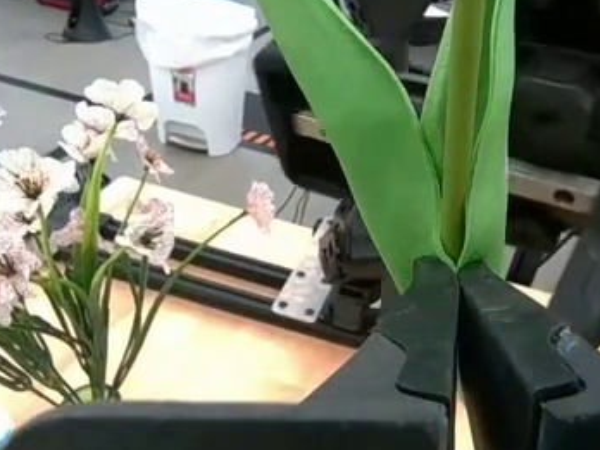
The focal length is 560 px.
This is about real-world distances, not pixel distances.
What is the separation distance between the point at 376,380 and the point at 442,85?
6.0 cm

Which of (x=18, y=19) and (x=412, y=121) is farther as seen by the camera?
(x=18, y=19)

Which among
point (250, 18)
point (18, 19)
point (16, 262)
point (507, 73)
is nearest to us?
point (507, 73)

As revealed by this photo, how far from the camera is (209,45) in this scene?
226.9 centimetres

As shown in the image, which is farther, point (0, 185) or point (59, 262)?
point (59, 262)

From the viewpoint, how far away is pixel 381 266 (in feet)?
1.776

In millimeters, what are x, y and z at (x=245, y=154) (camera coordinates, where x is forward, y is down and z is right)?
(2681, -332, -241)

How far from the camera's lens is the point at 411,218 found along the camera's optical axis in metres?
0.110

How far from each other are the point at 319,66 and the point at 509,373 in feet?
0.236

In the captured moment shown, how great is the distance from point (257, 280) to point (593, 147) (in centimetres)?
55.3

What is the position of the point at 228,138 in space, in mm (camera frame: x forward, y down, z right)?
(2637, -397, -315)

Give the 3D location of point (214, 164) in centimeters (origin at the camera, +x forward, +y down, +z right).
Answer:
(259.1, -27.2, -36.8)

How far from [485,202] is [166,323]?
572mm

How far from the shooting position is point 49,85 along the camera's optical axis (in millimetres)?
3104

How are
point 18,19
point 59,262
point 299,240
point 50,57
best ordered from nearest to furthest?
point 59,262
point 299,240
point 50,57
point 18,19

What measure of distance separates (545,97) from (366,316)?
486 millimetres

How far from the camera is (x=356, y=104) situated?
0.362 feet

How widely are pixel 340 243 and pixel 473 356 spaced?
0.461m

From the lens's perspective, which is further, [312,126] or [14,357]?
[14,357]

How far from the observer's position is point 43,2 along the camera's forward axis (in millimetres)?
4075

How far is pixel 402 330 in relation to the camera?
2.92 inches

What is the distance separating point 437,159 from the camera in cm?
10.6

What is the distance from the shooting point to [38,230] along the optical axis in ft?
0.926
